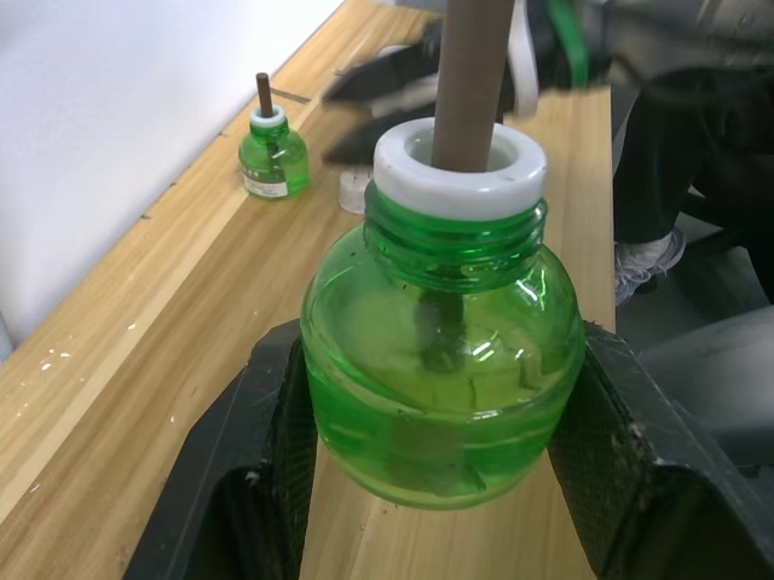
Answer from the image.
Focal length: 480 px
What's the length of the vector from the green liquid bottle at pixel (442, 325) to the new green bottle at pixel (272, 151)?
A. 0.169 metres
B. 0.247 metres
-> B
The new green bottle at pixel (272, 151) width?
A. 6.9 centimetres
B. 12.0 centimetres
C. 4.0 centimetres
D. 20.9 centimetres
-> C
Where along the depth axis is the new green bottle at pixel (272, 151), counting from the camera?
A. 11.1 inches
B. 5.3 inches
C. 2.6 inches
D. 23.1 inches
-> A
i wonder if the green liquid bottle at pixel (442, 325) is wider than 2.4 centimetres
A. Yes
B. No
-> A
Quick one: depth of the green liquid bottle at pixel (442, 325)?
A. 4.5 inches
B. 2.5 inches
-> B
